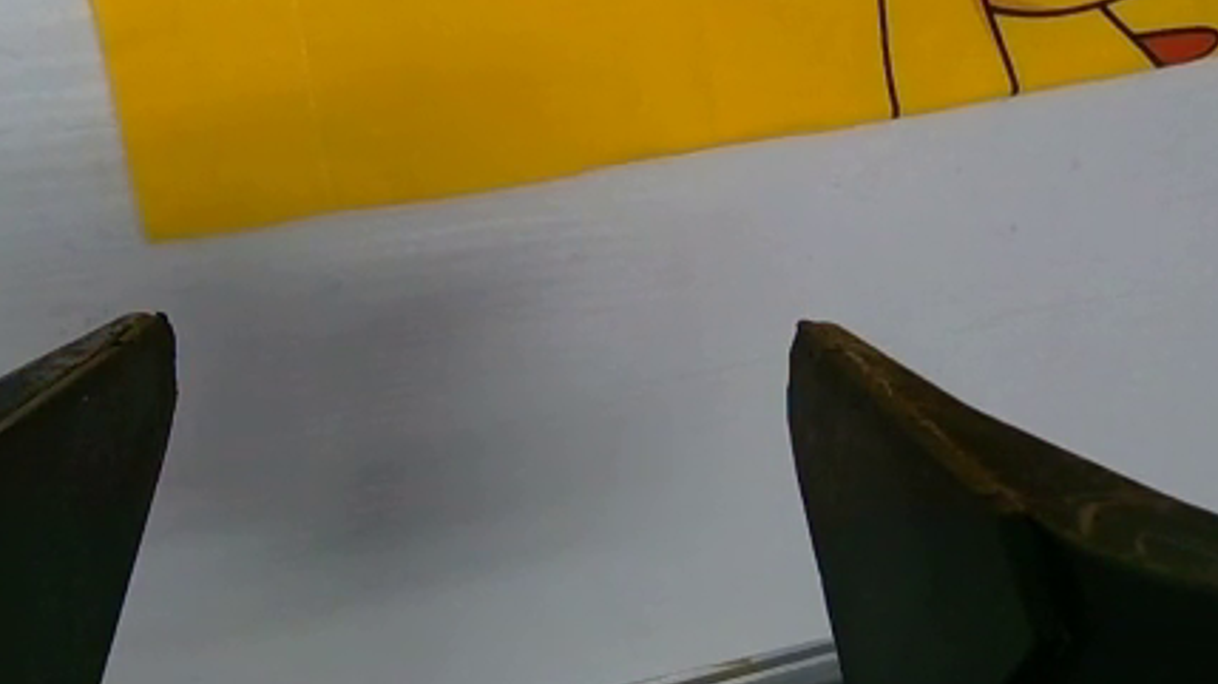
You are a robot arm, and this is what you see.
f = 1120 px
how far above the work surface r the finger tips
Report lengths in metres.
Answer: The tips are 0.113 m up.
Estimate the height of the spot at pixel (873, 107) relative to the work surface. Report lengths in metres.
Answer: Its height is 0.000 m.
